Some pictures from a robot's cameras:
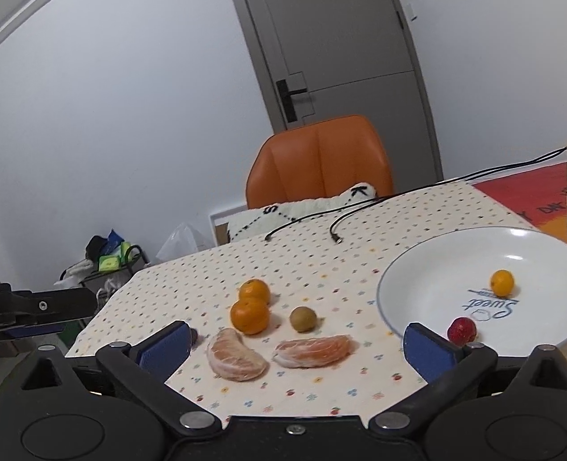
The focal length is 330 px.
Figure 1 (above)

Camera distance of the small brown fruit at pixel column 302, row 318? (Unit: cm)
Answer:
32.9 centimetres
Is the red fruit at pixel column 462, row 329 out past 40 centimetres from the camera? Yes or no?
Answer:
No
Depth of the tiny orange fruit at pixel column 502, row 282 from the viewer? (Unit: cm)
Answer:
26.1 centimetres
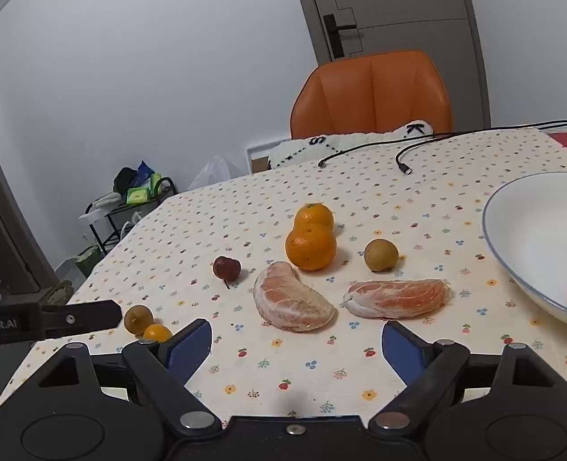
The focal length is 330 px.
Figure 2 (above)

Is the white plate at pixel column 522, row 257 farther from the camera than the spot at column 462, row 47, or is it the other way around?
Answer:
The spot at column 462, row 47
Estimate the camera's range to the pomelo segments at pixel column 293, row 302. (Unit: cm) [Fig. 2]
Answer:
23.5 centimetres
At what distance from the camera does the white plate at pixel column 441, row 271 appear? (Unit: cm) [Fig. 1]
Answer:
32.5 centimetres
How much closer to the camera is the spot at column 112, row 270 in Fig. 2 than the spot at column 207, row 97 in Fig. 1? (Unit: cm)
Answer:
130.0 centimetres
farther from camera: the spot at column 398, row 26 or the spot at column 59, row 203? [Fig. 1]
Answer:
The spot at column 59, row 203
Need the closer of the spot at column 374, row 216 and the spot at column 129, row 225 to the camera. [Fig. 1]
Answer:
The spot at column 374, row 216
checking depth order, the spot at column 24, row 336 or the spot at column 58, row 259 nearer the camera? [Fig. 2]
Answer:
The spot at column 24, row 336
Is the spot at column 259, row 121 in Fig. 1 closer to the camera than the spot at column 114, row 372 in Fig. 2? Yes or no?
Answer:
No
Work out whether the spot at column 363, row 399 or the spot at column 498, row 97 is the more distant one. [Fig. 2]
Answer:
The spot at column 498, row 97
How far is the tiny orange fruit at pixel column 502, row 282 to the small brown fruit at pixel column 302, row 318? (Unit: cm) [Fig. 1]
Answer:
20.2 centimetres
